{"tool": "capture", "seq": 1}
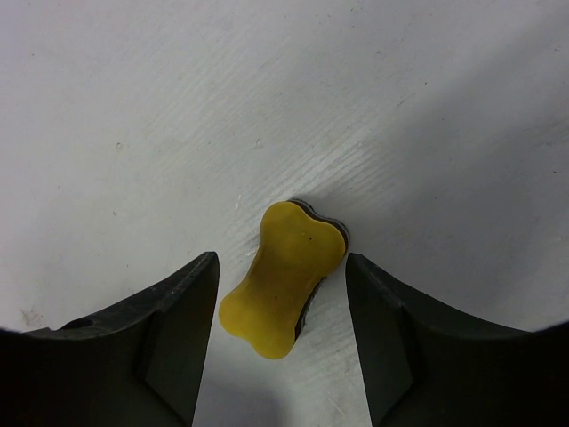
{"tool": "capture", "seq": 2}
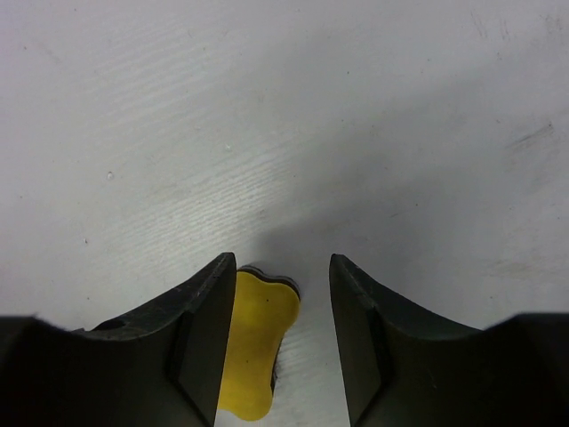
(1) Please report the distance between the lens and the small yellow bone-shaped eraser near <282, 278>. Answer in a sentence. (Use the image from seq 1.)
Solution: From the look of it, the small yellow bone-shaped eraser near <282, 278> is 15 centimetres from the camera.
